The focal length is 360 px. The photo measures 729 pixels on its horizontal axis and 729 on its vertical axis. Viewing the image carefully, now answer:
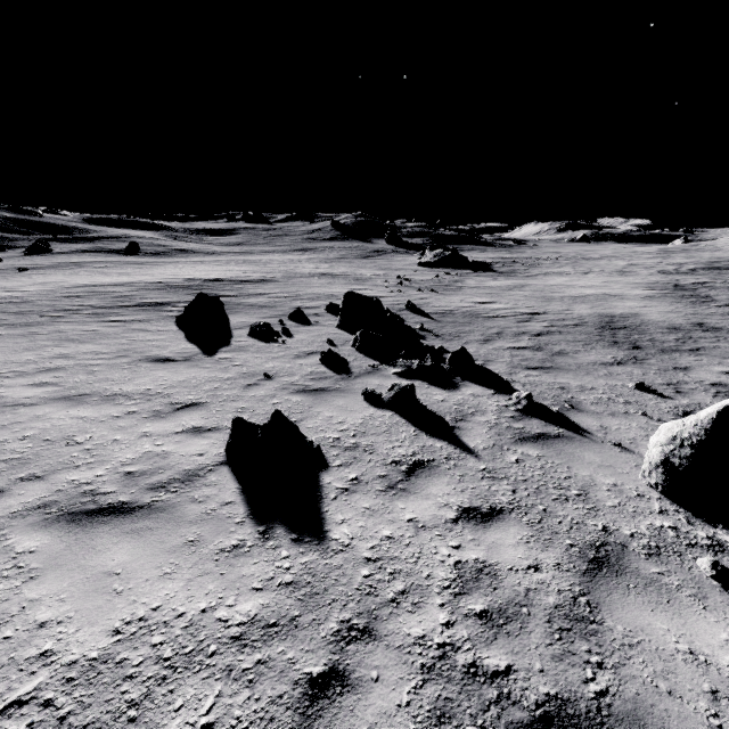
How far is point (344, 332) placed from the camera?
41.4 ft

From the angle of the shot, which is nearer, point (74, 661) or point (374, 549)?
point (74, 661)

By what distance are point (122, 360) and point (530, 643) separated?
9546 mm

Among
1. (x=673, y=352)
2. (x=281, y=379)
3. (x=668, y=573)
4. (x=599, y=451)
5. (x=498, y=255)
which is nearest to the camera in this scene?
(x=668, y=573)

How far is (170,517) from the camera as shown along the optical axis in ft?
12.0

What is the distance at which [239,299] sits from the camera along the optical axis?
18.8 metres

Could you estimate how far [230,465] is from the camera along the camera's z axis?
184 inches

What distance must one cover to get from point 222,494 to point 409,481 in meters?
2.20

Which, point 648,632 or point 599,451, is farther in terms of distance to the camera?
point 599,451

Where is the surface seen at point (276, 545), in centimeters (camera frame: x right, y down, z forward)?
(-82, 169, 340)

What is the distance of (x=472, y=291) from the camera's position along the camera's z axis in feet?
75.7

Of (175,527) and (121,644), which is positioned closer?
(121,644)

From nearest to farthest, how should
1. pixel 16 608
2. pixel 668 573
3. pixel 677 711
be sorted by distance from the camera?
pixel 677 711, pixel 16 608, pixel 668 573

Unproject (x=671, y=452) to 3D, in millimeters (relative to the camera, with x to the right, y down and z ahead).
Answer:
(3550, 1021, 4215)

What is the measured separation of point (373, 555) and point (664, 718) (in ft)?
6.98

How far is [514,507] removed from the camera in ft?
13.6

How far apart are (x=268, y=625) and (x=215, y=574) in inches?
27.1

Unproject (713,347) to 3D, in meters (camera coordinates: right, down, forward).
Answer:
(11.02, -0.52, 11.51)

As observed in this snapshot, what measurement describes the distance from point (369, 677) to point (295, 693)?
1.54ft

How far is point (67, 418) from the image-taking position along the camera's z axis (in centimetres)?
571

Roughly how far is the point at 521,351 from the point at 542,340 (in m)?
1.97

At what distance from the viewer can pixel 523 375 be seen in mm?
8781

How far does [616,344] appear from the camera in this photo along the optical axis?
38.8ft
